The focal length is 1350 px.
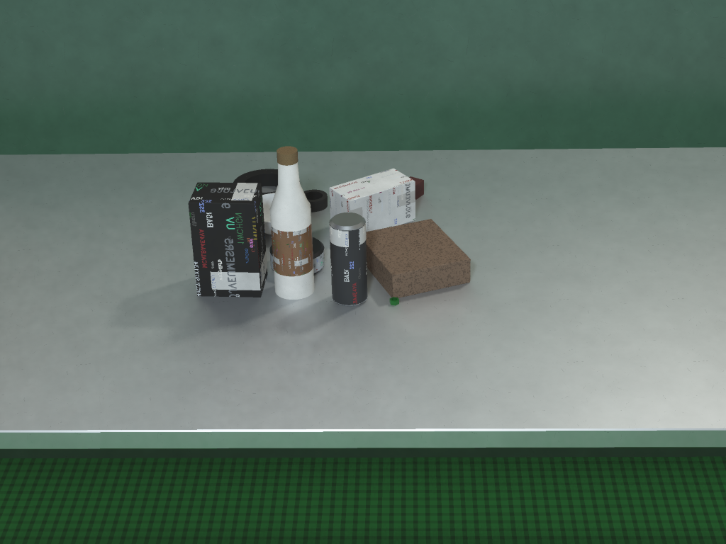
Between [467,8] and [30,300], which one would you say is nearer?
[30,300]

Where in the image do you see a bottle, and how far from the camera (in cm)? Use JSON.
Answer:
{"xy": [291, 231], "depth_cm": 197.2}

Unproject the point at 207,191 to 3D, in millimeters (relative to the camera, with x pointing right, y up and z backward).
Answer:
(-230, 119, -1999)

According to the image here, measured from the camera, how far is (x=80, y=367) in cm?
187.8

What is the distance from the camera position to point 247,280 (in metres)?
2.02

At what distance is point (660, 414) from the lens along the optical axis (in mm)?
1748

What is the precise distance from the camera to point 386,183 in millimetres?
2206

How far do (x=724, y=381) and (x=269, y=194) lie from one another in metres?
0.83

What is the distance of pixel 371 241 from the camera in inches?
82.58

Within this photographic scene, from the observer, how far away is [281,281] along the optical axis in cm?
202.0

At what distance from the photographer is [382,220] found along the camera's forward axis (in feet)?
7.25

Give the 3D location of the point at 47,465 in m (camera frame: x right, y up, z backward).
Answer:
(-0.711, -0.436, -3.043)

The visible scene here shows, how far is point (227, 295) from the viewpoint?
203.8 cm

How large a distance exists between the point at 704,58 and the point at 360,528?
3.858 feet

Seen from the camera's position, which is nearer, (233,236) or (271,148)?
(233,236)

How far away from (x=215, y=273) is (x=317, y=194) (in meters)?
0.35

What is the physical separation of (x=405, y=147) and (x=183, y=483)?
2.983ft
